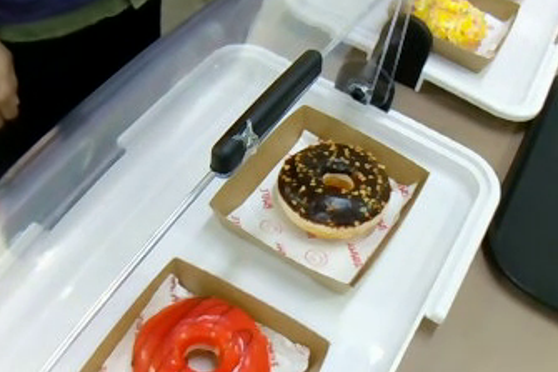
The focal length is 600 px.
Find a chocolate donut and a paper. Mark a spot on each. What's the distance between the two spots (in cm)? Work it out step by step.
Chocolate donut: at (332, 182), depth ≈ 48.8 cm
Paper: at (338, 261), depth ≈ 47.7 cm
Gap across the image ≈ 6.4 cm
Depth gap = 48.8 - 47.7 = 1.1 cm
Straight-line distance = √(gap across the image² + depth gap²) = √(6.4² + 1.1²) = 6.5 cm
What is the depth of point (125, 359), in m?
0.400
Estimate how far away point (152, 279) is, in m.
0.417
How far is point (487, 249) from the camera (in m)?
0.512
